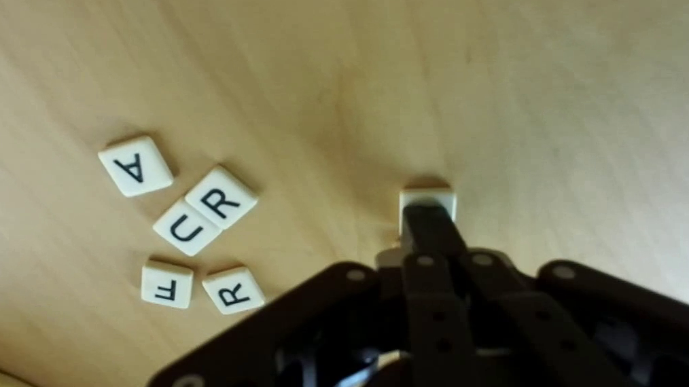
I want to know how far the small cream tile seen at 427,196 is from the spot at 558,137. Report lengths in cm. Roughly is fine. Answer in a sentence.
From the small cream tile seen at 427,196 to the spot at 558,137 it is 5 cm.
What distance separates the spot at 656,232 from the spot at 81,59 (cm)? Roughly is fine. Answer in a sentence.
The actual distance between the spot at 656,232 and the spot at 81,59 is close to 20 cm.
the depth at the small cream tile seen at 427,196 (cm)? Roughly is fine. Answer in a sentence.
In this image, the depth of the small cream tile seen at 427,196 is roughly 17 cm.
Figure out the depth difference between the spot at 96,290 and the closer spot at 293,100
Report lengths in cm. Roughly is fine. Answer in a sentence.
Along the optical axis, the spot at 96,290 lies beyond the spot at 293,100 by 5 cm.
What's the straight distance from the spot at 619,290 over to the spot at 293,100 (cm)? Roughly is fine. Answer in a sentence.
The spot at 619,290 and the spot at 293,100 are 10 cm apart.
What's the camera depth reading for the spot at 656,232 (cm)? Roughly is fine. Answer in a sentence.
As far as I can tell, the spot at 656,232 is 18 cm from the camera.
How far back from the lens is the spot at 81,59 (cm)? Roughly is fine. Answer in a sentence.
Relative to the camera, the spot at 81,59 sits at a depth of 15 cm.
